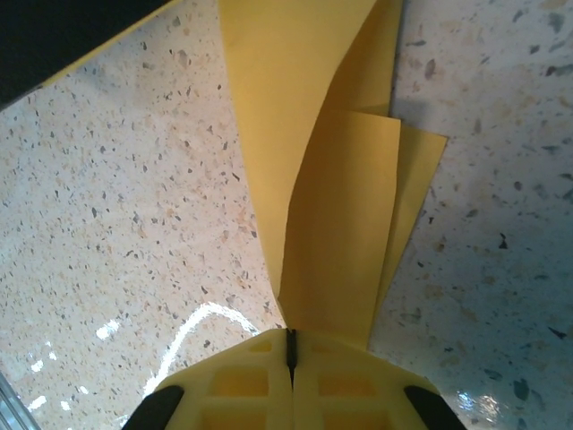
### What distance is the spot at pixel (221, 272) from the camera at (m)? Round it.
0.12

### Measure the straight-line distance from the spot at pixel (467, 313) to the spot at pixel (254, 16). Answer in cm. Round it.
9

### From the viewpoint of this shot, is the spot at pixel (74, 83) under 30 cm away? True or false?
true

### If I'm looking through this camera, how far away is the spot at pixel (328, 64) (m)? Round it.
0.08

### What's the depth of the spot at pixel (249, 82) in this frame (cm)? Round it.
9

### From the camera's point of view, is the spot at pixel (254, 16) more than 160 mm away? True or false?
false

